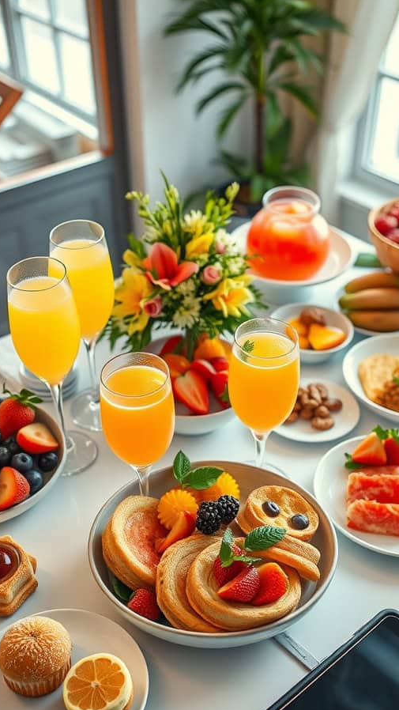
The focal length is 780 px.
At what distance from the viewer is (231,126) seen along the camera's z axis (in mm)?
3070

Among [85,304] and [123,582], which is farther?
[85,304]

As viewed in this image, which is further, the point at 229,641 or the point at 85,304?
the point at 85,304

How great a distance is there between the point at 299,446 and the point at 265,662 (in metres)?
0.42

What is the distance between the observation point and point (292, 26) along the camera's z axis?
8.25 ft

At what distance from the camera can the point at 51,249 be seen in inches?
50.0

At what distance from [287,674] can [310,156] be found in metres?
2.40

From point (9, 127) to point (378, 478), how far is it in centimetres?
209

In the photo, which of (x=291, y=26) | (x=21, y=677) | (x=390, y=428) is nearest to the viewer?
(x=21, y=677)

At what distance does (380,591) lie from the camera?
1.08m

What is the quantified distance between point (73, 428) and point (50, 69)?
186 cm

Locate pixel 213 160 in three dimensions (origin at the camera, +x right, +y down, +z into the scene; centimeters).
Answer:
(6, -76, 302)

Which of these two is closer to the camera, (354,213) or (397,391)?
(397,391)

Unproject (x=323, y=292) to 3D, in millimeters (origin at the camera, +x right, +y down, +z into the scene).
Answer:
(274, -139, 1720)

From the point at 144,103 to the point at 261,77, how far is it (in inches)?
16.5

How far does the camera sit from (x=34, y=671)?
2.99 ft

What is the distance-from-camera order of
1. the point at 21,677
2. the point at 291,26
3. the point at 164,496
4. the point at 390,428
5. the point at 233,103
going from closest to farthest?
1. the point at 21,677
2. the point at 164,496
3. the point at 390,428
4. the point at 291,26
5. the point at 233,103

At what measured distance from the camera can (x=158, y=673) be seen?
98 centimetres

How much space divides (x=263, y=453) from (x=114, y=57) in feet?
6.13

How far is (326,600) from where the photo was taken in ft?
3.50

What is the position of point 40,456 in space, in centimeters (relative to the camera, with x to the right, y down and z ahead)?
(-25, 16, 123)

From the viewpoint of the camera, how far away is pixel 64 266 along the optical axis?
1149 mm

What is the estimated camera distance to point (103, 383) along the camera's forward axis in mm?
1052
